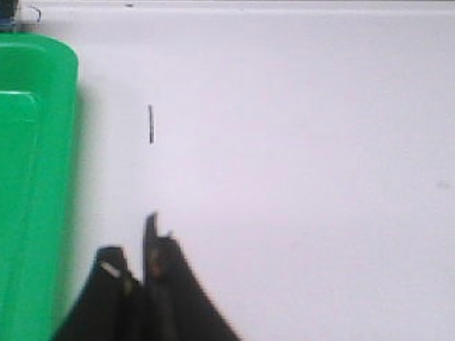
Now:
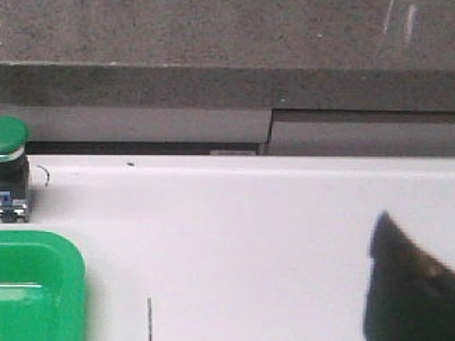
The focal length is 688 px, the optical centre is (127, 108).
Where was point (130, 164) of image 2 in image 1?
[129, 5]
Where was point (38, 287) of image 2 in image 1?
[25, 94]
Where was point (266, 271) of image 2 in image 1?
[278, 85]
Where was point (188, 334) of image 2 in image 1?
[192, 133]
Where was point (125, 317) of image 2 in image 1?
[122, 120]
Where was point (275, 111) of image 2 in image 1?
out of view
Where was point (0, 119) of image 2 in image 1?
out of view
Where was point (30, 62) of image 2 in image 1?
out of view
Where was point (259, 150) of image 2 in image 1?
out of view
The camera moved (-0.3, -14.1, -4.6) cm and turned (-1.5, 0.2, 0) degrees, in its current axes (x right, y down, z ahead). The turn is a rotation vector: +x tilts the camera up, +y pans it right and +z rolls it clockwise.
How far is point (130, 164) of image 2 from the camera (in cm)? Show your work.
Same point in image 1: (129, 5)
Lens distortion: small
Without the rotation = (129, 5) rotated by (1.5, -0.2, 0) degrees = (127, -13)
Shift in y = -13 - 164 = -177 px
Pixels from centre = -13 - 108 = -121 px
Depth = (focal length · move down - pixels from centre · move ahead) / shift = (688 · (-14.1) - (-121) · (-4.6)) / (-177) = (-9700.8 - 556.6) / (-177) = -10257.4 / (-177) = 58.0 cm
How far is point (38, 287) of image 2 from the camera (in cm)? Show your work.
Same point in image 1: (25, 94)
Lens distortion: small
Without the rotation = (25, 94) rotated by (1.5, -0.2, 0) degrees = (22, 76)
Shift in y = 76 - 287 = -211 px
Pixels from centre = 76 - 108 = -32 px
Depth = (focal length · move down - pixels from centre · move ahead) / shift = (688 · (-14.1) - (-32) · (-4.6)) / (-211) = (-9700.8 - 147.2) / (-211) = -9848 / (-211) = 46.7 cm
